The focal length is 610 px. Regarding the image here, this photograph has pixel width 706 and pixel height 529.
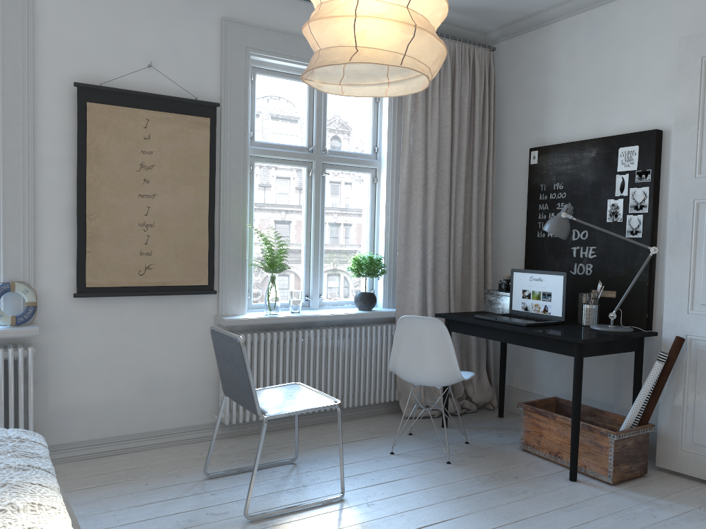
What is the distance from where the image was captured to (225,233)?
3.71 m

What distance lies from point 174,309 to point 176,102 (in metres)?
1.19

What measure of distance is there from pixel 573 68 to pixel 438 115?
0.92m

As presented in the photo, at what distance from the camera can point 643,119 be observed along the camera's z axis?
362 cm

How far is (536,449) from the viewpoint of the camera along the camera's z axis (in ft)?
11.7

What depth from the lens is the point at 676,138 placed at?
328cm

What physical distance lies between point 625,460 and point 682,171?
155 centimetres

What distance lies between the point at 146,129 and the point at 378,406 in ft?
7.88

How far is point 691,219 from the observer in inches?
127

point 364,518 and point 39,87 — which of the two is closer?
point 364,518

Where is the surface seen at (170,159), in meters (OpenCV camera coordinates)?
(-1.04, -0.66, 3.49)

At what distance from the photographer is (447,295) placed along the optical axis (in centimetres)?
432

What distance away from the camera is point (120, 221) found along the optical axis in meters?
3.36

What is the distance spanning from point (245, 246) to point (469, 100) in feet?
6.43

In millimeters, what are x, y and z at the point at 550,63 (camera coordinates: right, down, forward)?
(1358, -1463, 4202)

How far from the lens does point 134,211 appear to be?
134 inches

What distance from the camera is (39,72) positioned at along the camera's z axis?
315cm

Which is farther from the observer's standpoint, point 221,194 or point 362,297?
point 362,297

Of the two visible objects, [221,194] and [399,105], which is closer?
[221,194]

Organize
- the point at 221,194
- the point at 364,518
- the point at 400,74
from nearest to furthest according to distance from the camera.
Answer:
the point at 400,74
the point at 364,518
the point at 221,194

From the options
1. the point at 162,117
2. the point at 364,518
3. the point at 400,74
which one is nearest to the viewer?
the point at 400,74

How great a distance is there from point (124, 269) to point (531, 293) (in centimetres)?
245

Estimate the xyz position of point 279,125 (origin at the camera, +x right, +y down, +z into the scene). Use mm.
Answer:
(-481, -988, 4004)
